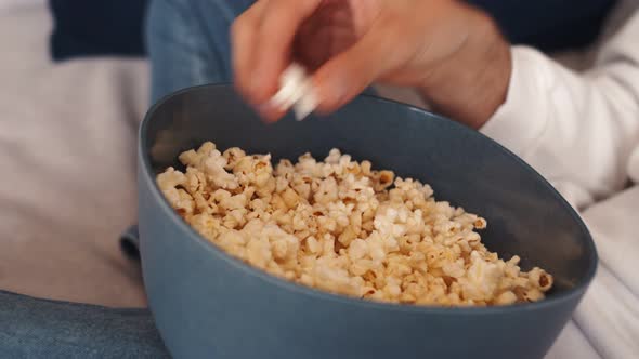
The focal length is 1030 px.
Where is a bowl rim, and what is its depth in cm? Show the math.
Position in the image: (342, 297)
Endpoints: (144, 181), (592, 278)
Apparent size = √((592 − 144)² + (278 − 181)²) = 458 px
Actual size ≈ 25.0 cm
Distance from the camera = focal length × actual size / apparent size = 1030 × 25.0 / 458 = 56.2 cm
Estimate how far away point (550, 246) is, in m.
0.67
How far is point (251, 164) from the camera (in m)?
0.68
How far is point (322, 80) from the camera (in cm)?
61.7
